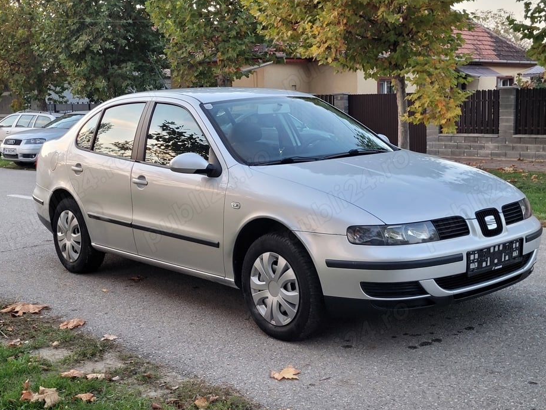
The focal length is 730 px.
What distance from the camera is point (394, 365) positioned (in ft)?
14.7

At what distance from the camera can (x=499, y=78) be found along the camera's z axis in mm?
30899

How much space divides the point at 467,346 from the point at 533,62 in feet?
95.7

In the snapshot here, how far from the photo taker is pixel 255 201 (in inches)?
196

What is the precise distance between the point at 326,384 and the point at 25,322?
258 cm

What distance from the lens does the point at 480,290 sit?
4.79 m

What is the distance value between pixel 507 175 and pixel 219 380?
11845 mm

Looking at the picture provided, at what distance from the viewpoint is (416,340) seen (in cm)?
490

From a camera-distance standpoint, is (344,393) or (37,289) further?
(37,289)

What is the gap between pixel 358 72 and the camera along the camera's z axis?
27012 millimetres

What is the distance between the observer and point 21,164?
846 inches

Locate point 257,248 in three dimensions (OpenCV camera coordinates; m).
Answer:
(-0.10, 0.30, 4.99)

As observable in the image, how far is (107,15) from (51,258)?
56.7ft

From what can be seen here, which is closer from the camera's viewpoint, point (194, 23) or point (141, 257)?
point (141, 257)

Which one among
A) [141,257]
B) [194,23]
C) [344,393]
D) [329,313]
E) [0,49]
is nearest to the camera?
[344,393]

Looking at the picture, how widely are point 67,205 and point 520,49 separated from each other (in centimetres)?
2973

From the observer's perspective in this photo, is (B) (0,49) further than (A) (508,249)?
Yes

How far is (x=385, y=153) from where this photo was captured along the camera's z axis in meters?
5.89

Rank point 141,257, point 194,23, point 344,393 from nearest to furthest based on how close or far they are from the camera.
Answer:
1. point 344,393
2. point 141,257
3. point 194,23

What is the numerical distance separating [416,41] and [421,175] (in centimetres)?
917

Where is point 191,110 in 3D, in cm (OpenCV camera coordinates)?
(-65, -75, 580)

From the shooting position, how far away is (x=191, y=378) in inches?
171

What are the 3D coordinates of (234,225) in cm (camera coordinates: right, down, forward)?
(-27, 15, 515)
